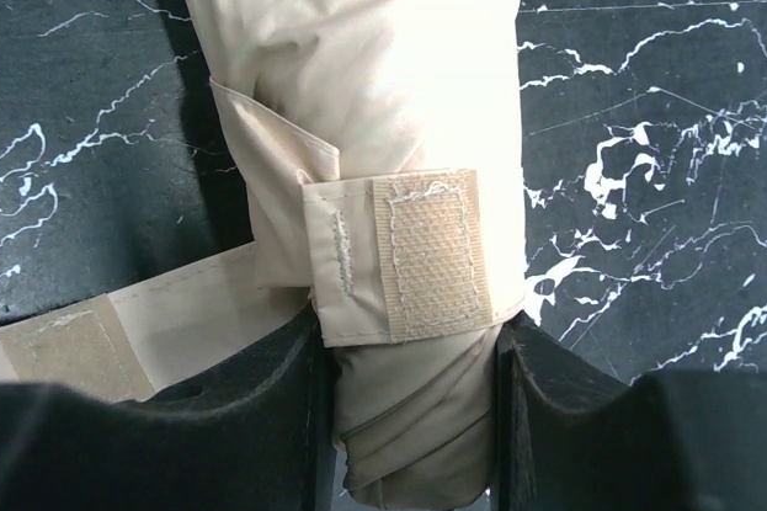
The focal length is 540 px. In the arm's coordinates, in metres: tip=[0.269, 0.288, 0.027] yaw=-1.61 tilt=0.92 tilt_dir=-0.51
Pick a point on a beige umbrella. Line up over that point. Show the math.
Beige umbrella: pixel (355, 22)
Going straight down, the gripper lands at: (392, 286)
Offset right in the image ≈ -0.033 m
Offset up in the image ≈ 0.059 m
Image right, in the arm's axes = (cos(yaw), sin(yaw)) = (cos(-1.61), sin(-1.61)) = (-0.039, -0.999)
Image up, in the arm's axes = (-sin(yaw), cos(yaw)) = (0.999, -0.039)
Move = offset right · image right + offset up · image up = -0.033 · (-0.039, -0.999) + 0.059 · (0.999, -0.039) = (0.060, 0.031) m
Goal = tip + move = (0.269, 0.288) + (0.060, 0.031) = (0.329, 0.319) m
Distance to move = √(0.060² + 0.031²) = 0.068 m
Already lined up (within 0.02 m)? 0.068 ≥ 0.02, so no
